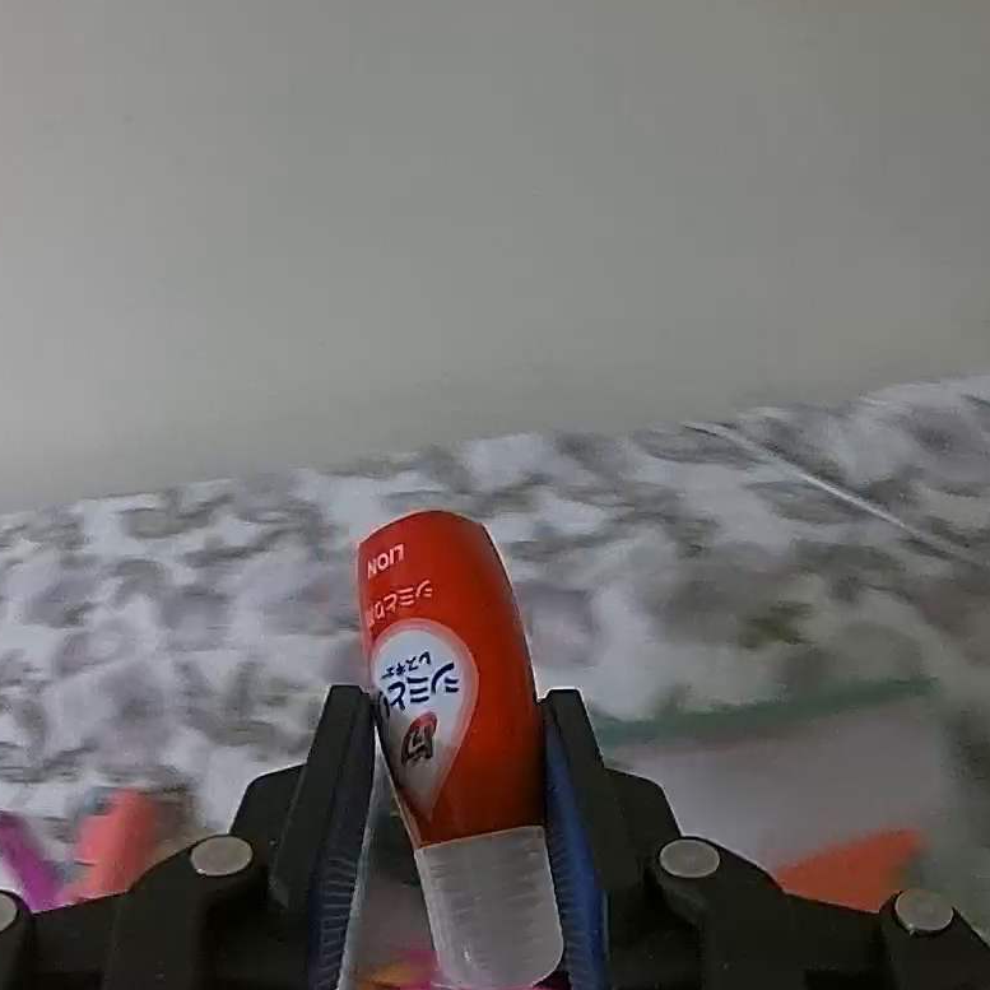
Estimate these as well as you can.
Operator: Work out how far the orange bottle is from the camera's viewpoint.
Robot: 11.4 cm, roughly.
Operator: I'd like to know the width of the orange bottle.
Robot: Best guess: 2.3 cm.
